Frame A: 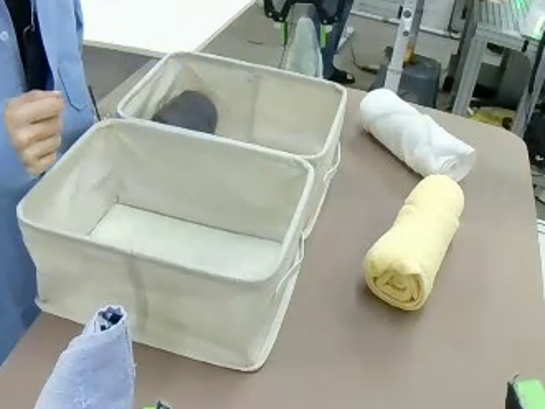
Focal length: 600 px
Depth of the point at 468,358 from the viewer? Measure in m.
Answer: 0.669 m from the camera.
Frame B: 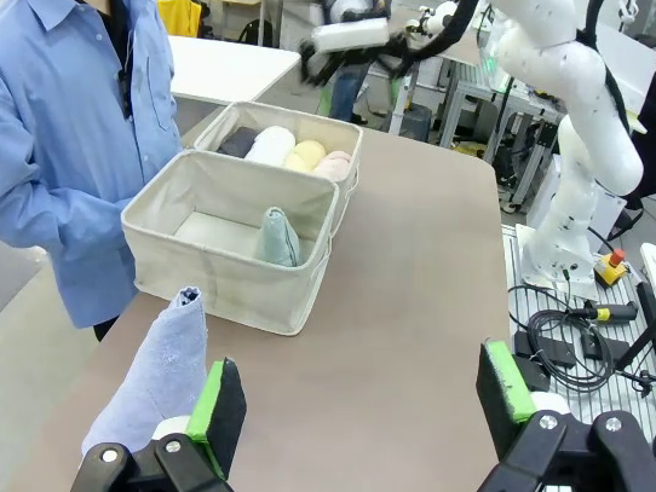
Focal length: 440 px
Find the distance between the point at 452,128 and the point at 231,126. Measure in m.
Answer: That's roughly 1.971 m.
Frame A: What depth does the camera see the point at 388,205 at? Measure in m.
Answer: It's roughly 0.887 m from the lens.
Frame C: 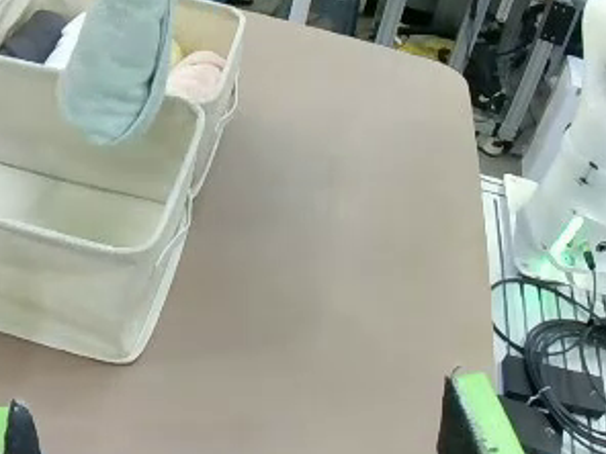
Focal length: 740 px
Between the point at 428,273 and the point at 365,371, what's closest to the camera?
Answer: The point at 365,371, by the look of it.
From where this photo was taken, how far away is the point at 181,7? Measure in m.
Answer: The depth is 0.857 m.
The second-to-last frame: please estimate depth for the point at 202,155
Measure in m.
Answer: It's roughly 0.713 m from the lens.
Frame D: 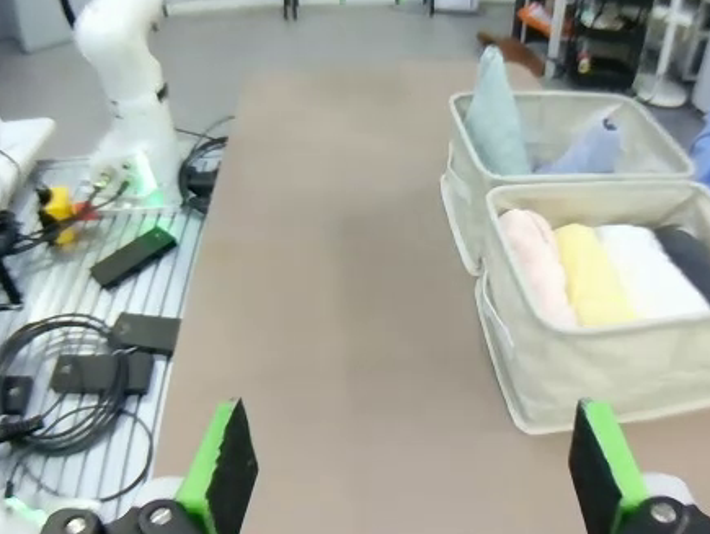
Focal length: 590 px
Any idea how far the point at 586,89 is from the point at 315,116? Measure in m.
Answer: My estimate is 2.553 m.
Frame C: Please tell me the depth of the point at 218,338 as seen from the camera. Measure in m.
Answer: Depth: 0.668 m.
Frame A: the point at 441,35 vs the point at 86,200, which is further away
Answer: The point at 441,35, I'd say.
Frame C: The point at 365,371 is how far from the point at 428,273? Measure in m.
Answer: Just about 0.166 m.
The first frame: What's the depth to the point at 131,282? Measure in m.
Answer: Close to 0.579 m.
